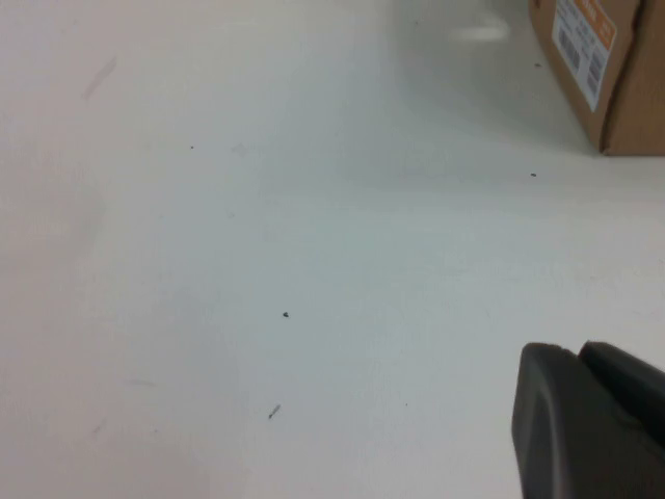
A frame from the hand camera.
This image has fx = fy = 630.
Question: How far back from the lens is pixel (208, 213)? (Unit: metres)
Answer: 0.340 meters

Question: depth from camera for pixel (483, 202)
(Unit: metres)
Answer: 0.337 meters

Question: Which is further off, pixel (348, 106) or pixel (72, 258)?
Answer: pixel (348, 106)

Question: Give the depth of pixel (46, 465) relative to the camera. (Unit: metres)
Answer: 0.236 meters

